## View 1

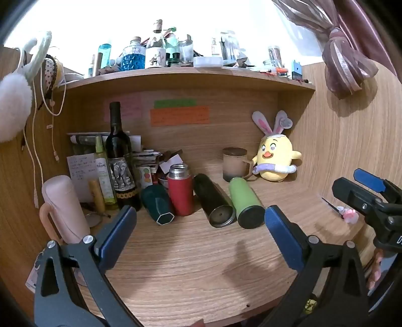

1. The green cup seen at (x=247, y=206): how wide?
6.3cm
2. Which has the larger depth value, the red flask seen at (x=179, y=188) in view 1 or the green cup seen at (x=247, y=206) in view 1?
the red flask
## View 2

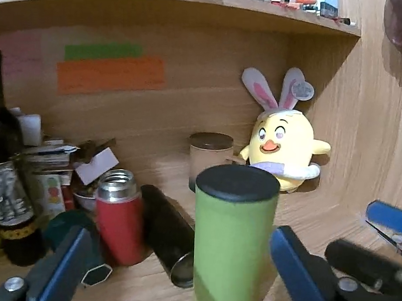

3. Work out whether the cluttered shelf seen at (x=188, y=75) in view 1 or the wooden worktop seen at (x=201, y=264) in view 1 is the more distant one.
the cluttered shelf
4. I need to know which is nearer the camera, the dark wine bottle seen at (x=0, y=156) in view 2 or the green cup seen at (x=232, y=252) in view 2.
the green cup
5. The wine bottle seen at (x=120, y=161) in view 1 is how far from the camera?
34.0cm
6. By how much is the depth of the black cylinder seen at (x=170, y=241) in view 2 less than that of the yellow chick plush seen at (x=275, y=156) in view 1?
17.2cm
